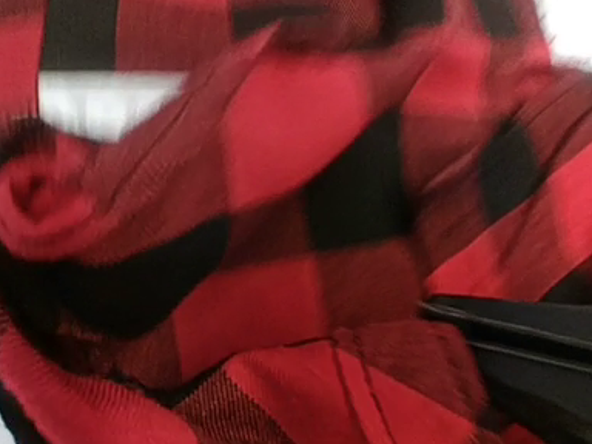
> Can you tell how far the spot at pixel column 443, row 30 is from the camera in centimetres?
Looks like 18.2 centimeters.
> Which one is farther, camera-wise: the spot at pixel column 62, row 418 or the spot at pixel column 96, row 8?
That's the spot at pixel column 96, row 8.
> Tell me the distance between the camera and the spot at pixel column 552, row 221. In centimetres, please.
17.4 centimeters, roughly.
